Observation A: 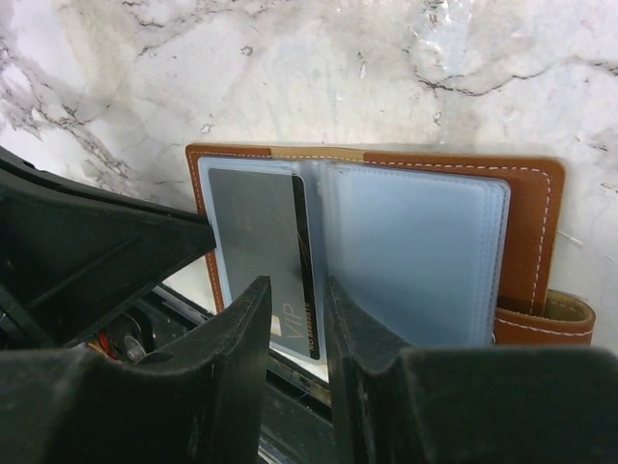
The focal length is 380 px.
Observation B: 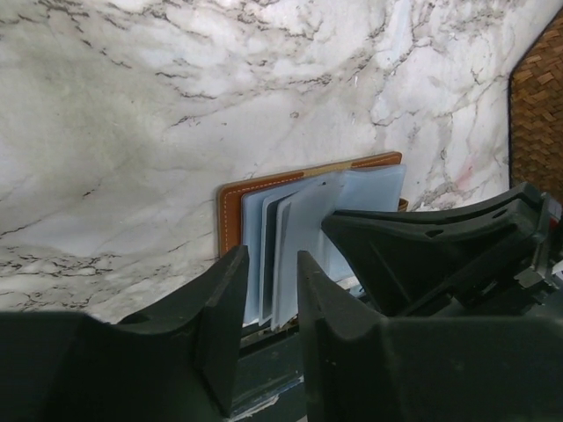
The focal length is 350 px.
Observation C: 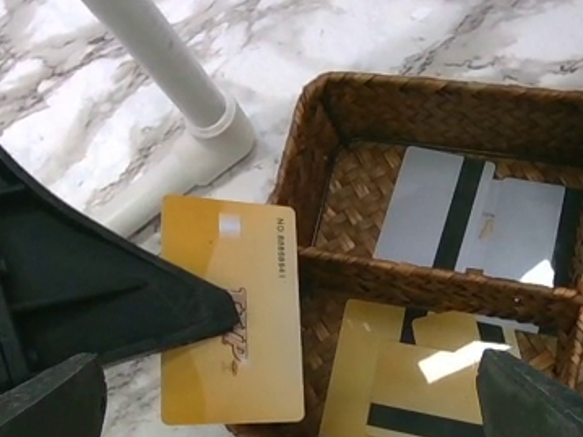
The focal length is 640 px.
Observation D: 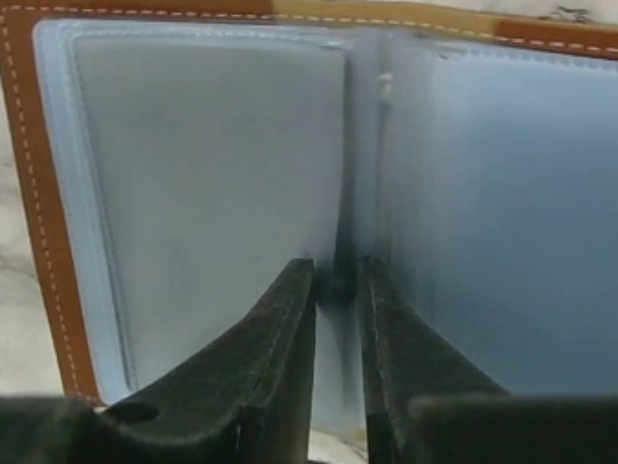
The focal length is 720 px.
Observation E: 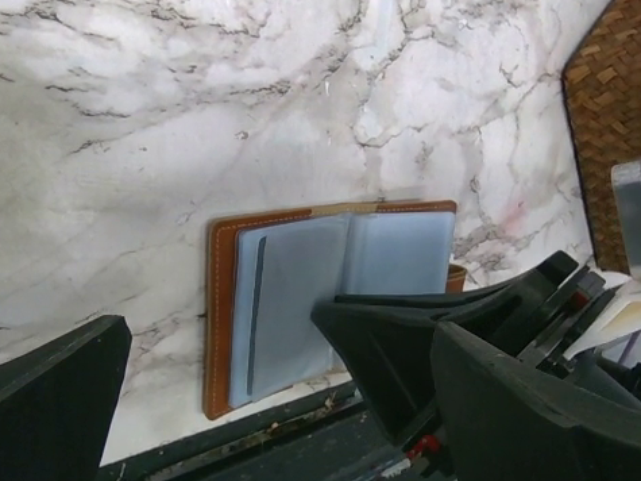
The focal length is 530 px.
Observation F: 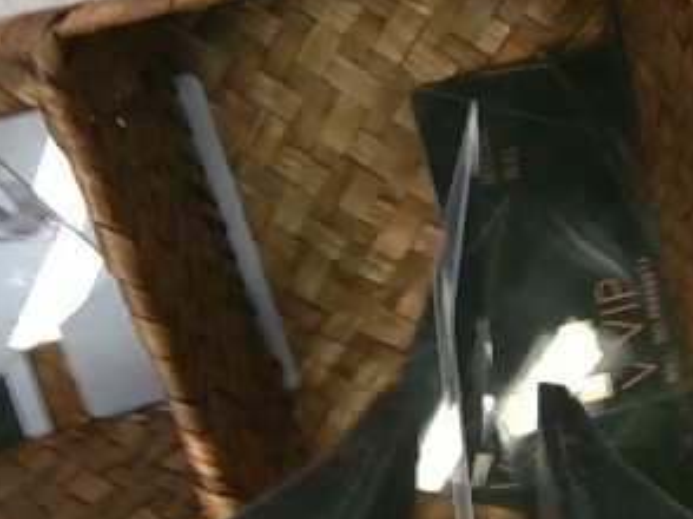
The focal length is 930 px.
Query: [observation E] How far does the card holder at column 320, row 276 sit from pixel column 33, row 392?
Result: The card holder at column 320, row 276 lies at a distance from pixel column 33, row 392 of about 186 millimeters.
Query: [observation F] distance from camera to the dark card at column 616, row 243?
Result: Looking through the camera, the dark card at column 616, row 243 is about 234 millimeters away.
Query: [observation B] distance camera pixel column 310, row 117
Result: The depth at pixel column 310, row 117 is 206 millimeters.
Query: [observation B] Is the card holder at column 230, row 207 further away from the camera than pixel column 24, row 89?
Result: yep
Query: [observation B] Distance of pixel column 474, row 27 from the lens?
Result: The image puts pixel column 474, row 27 at a depth of 269 millimeters.
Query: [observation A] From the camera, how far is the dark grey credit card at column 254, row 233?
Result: The depth at the dark grey credit card at column 254, row 233 is 167 millimeters.
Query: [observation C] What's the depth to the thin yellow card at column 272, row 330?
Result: The thin yellow card at column 272, row 330 is at a depth of 239 millimeters.
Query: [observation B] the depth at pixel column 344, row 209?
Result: The estimated depth of pixel column 344, row 209 from the camera is 243 millimeters.
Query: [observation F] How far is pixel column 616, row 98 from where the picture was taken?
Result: In camera coordinates, pixel column 616, row 98 has a depth of 224 millimeters.
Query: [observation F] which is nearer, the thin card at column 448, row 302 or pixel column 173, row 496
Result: Measured from the camera, the closer of the thin card at column 448, row 302 and pixel column 173, row 496 is pixel column 173, row 496.
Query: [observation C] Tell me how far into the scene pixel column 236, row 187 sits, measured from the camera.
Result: The distance between the lens and pixel column 236, row 187 is 423 millimeters.
